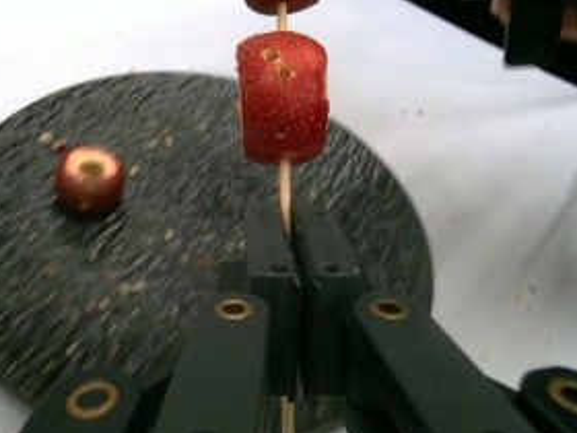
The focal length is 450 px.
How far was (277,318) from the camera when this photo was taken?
7.8 centimetres

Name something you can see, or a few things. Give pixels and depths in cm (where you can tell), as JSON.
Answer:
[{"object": "skewer", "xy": [285, 186]}, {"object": "plate", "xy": [11, 275], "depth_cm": 15.4}]

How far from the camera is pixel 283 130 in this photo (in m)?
0.082

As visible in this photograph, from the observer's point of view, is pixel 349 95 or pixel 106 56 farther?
pixel 349 95

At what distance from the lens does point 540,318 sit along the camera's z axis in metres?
0.233

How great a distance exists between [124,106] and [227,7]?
199 mm

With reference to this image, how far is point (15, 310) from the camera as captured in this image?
0.145 metres

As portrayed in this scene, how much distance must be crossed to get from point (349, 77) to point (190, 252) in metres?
0.223

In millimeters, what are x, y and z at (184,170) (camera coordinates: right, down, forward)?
(-54, -24, 224)

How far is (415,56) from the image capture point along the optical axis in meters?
0.407

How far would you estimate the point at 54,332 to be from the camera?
0.145 metres

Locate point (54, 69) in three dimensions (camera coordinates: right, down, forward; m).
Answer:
(-0.149, -0.094, 0.268)

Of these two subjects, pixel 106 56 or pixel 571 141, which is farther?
pixel 571 141

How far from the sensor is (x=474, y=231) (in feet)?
0.872

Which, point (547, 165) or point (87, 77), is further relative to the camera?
point (547, 165)

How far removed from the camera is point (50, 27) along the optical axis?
0.976 ft

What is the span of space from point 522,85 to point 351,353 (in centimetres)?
41.8

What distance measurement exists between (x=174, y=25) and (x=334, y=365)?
1.090 ft
